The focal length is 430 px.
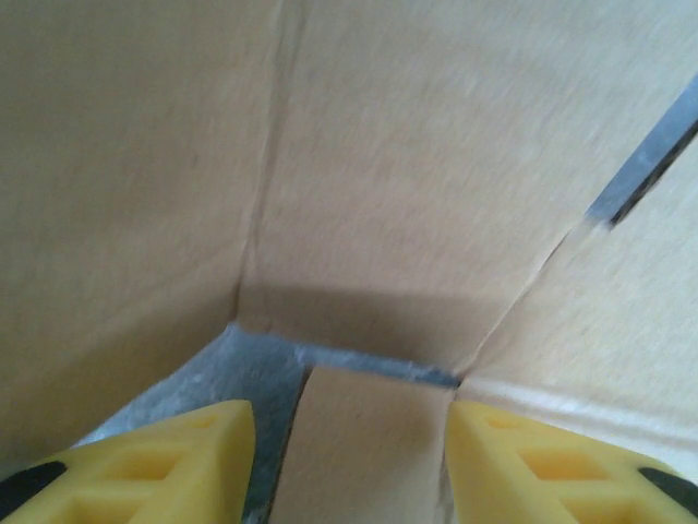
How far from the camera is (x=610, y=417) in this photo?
112 millimetres

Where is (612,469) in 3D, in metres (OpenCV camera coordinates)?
(0.040, 0.031, 0.063)

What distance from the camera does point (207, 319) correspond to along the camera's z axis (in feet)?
0.314

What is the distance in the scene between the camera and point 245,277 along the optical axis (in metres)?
0.099

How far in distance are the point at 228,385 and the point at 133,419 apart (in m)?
0.020

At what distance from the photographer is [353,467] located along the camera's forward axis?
93mm

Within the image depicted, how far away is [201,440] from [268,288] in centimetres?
3.7

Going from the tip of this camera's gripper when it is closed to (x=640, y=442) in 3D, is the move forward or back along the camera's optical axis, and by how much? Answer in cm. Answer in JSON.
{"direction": "forward", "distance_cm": 1.9}

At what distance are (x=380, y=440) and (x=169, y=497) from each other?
0.162ft

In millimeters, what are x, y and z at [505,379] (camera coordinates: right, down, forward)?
(41, 29, 107)

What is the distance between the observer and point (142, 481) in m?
0.061

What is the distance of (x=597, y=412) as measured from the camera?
0.368 ft

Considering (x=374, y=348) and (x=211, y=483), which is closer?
(x=211, y=483)

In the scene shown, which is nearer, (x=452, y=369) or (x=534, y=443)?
(x=534, y=443)

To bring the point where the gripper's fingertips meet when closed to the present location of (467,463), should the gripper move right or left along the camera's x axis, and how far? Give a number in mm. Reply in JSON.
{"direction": "right", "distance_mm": 22}

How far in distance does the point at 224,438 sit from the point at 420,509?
0.048 meters

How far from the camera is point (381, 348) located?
0.335 feet

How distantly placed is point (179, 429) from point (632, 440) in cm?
11.3

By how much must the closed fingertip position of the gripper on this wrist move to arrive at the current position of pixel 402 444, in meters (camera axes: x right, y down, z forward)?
(0.012, 0.006, 0.002)

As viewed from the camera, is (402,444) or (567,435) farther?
(402,444)

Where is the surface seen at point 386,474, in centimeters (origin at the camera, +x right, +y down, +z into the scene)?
(0.9, 4.6, 9.4)

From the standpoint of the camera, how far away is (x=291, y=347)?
9.9 cm

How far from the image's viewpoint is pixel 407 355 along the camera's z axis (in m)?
0.103

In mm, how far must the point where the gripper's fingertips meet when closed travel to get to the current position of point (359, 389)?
7
